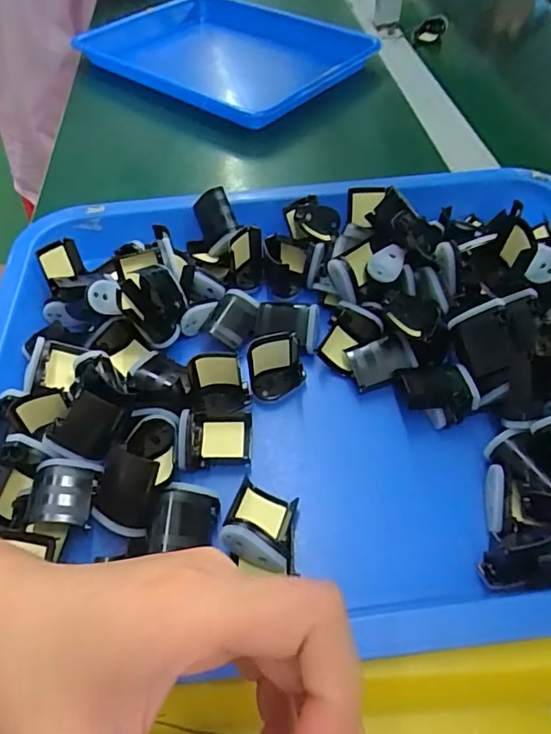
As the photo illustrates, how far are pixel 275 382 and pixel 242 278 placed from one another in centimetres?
10.1

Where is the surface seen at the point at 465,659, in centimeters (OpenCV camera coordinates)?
(7.8, 12.1, 21.4)

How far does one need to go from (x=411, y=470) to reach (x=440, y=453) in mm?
20

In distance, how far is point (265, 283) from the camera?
398 millimetres

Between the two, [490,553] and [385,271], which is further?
[385,271]

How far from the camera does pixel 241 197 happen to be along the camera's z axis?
42.4cm

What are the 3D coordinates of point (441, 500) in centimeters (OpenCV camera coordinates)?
(9.3, 7.5, 29.1)

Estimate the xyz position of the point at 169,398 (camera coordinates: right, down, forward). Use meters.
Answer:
(-0.063, 0.019, 0.307)

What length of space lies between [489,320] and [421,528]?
5.03 inches

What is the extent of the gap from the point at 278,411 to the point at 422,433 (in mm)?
90

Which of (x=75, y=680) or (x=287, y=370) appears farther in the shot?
(x=287, y=370)

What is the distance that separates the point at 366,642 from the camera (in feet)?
0.701

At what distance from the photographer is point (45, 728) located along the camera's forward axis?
12.5cm

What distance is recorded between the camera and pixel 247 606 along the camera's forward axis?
125mm

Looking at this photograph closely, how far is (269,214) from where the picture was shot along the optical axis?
0.416 meters

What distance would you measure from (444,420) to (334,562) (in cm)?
10.9

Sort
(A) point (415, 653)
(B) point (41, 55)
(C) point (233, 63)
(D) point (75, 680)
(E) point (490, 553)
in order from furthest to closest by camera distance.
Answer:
(B) point (41, 55), (C) point (233, 63), (E) point (490, 553), (A) point (415, 653), (D) point (75, 680)

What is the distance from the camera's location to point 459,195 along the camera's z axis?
16.88 inches

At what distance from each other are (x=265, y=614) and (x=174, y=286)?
0.269 m

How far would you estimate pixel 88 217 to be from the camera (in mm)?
412

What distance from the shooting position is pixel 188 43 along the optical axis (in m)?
0.773

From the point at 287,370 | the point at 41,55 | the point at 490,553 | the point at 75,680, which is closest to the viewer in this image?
the point at 75,680

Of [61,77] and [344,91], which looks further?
[61,77]
